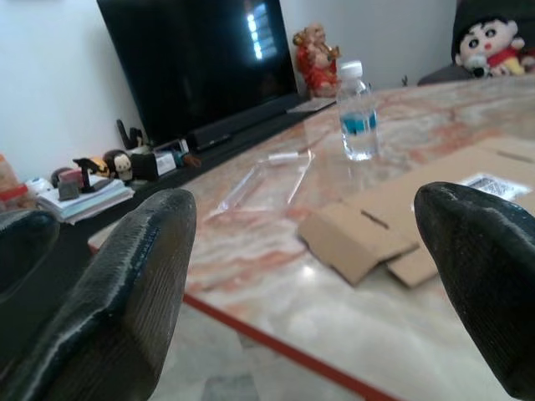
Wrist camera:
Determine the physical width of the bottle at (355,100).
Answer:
approx. 49 millimetres
